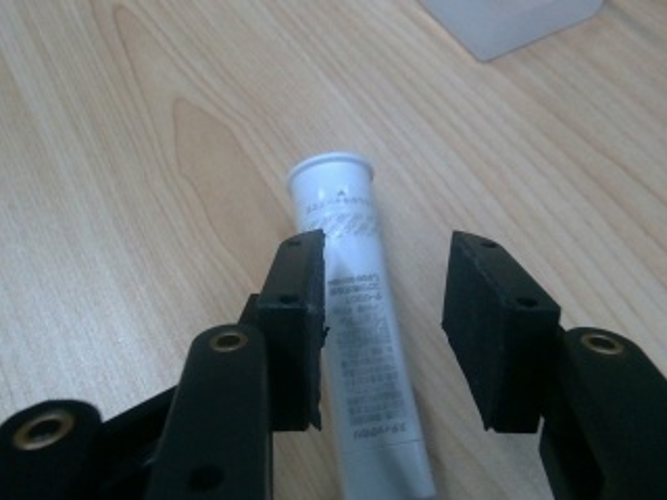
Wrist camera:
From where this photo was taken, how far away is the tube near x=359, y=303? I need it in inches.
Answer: 4.1 inches.
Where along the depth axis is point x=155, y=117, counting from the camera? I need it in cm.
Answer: 16.3 centimeters.
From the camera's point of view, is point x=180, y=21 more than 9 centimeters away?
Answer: Yes.
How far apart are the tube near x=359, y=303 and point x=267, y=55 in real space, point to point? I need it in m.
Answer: 0.121 meters.
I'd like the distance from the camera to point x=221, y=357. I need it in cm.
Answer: 6.5 centimeters.
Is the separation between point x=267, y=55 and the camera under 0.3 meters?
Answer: Yes.
